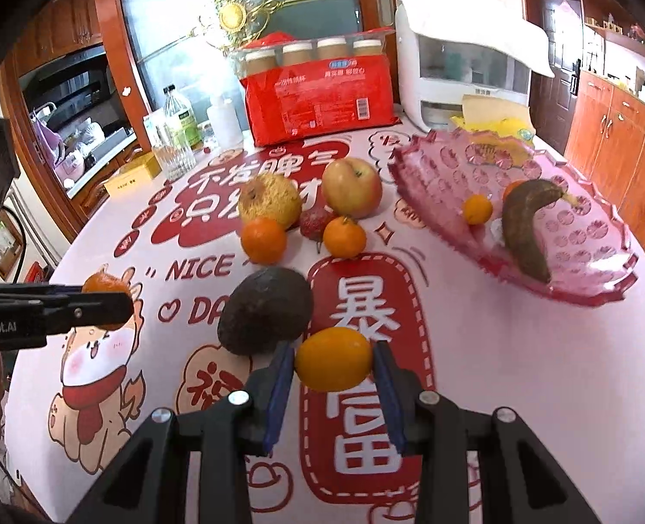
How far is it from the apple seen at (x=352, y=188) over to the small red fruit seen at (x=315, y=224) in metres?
0.052 m
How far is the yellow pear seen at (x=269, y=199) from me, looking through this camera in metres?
0.255 m
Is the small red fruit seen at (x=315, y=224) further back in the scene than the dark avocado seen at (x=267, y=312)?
Yes
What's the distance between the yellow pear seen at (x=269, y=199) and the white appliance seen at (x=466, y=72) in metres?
0.417 m
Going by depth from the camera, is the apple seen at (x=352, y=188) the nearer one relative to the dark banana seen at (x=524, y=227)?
No
